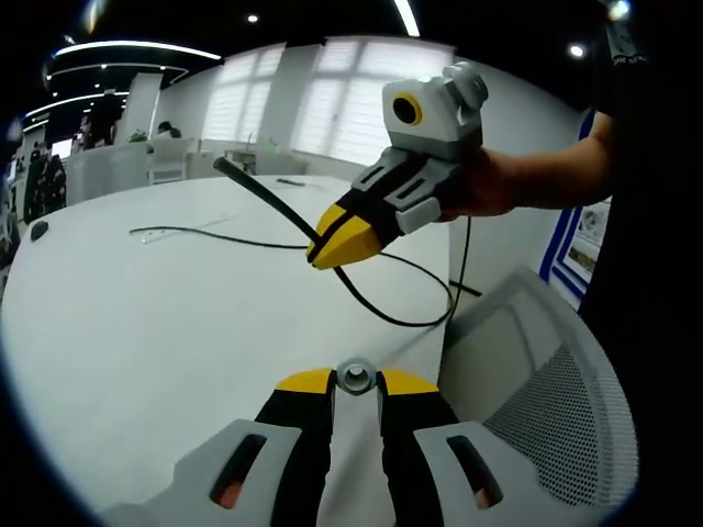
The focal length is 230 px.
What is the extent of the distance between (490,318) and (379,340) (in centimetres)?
19.9

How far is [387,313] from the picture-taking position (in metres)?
0.374

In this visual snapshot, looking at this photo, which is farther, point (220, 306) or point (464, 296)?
point (464, 296)

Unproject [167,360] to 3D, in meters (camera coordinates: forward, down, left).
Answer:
(0.171, 0.100, 0.200)

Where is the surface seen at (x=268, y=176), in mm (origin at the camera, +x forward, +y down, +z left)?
(1399, -607, 582)

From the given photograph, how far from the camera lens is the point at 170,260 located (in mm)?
320

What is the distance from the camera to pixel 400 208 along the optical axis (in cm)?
15.3

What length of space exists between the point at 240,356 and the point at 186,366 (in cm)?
6.5

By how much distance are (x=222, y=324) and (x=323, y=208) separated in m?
0.724

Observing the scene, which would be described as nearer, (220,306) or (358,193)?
(358,193)

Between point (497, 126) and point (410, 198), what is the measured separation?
2.608m

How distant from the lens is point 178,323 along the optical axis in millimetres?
221

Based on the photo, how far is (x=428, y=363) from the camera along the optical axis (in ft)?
0.940

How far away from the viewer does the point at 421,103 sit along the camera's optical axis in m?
0.131

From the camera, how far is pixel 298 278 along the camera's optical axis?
0.397 m

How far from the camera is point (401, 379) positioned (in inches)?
3.84

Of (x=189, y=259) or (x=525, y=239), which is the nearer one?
(x=189, y=259)

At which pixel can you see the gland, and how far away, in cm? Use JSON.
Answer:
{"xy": [354, 377], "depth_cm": 12.0}

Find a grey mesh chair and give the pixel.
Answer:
(549, 407)
